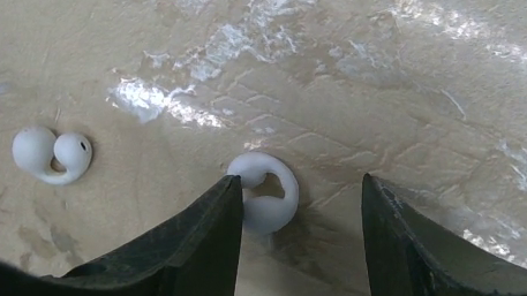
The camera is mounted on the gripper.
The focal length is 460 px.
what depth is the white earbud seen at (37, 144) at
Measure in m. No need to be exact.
0.17 meters
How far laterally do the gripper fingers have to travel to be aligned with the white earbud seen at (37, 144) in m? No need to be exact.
Left 0.10 meters
